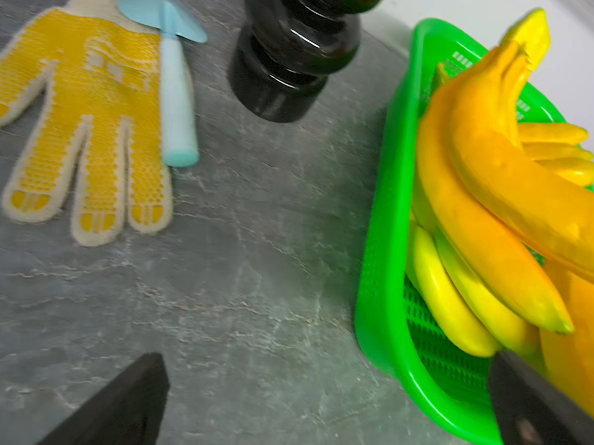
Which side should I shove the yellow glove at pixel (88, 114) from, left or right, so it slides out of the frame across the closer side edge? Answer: Right.
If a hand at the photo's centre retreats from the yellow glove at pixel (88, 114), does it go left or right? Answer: Right.
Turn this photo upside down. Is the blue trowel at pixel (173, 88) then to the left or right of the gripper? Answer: Right.
